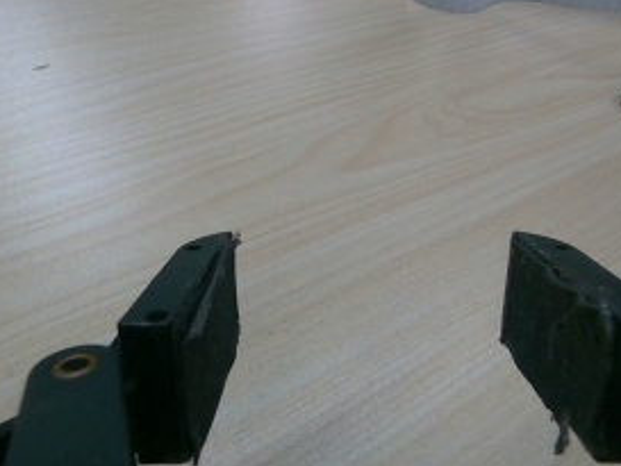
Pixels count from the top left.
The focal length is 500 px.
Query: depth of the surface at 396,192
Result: 20.9 cm.
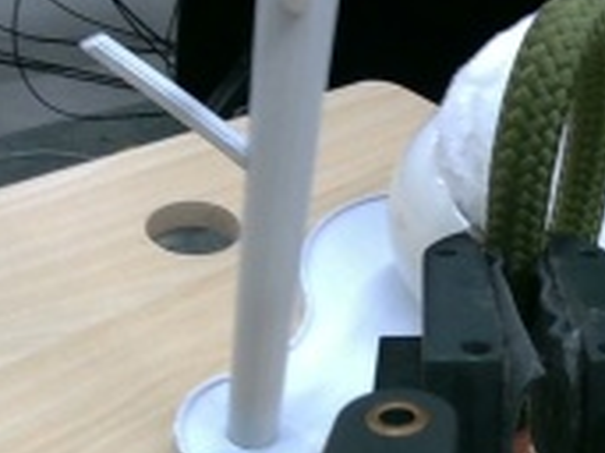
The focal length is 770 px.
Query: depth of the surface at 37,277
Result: 38.8 cm.
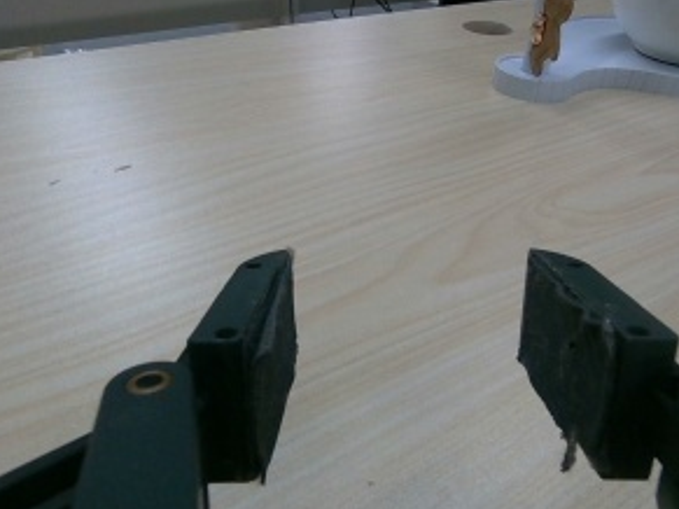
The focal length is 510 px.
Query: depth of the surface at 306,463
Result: 14.6 cm.
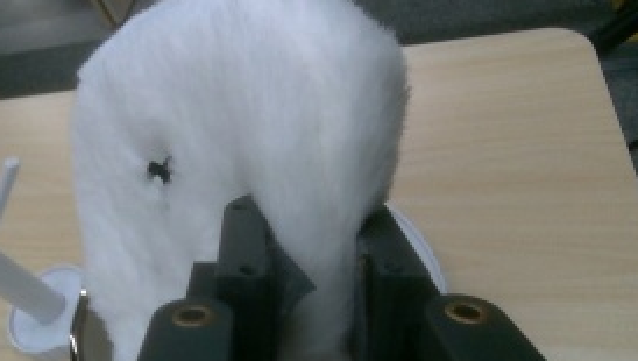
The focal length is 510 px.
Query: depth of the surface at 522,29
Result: 131.0 cm.
